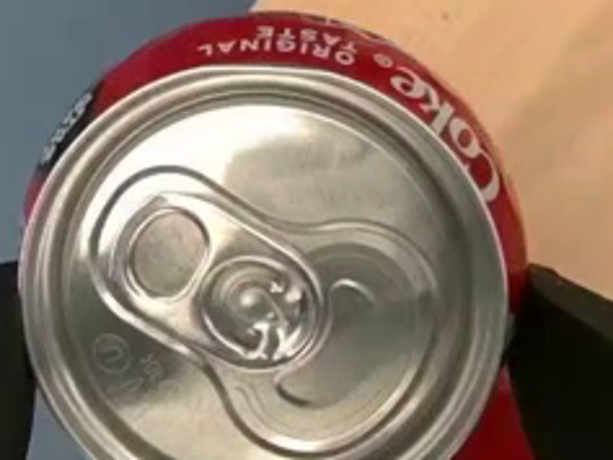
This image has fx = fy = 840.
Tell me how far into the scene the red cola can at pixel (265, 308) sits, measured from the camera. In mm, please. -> 103
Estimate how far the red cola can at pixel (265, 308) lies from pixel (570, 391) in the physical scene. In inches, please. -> 1.4
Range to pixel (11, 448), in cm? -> 8.8
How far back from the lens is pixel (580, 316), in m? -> 0.093
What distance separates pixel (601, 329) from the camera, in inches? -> 3.5
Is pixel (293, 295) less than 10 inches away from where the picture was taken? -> yes
